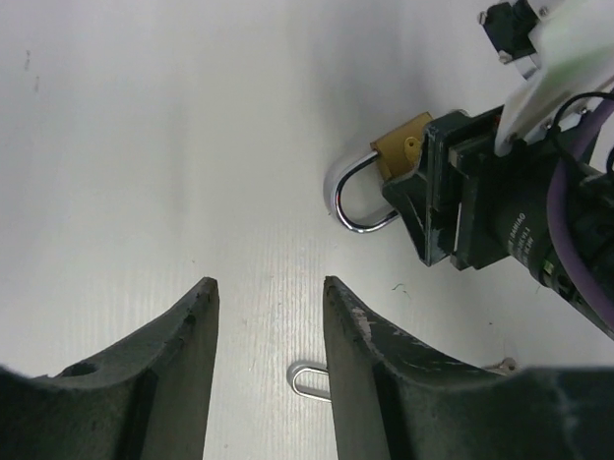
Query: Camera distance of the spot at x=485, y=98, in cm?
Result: 36.0 cm
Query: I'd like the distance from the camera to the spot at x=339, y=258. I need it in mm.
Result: 332 mm
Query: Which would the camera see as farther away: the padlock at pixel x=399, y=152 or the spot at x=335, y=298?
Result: The padlock at pixel x=399, y=152
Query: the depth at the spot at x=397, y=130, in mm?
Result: 332 mm
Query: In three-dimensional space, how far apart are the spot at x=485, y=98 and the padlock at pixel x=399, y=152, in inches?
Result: 3.9 in
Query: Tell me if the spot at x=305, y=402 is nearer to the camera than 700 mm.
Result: Yes
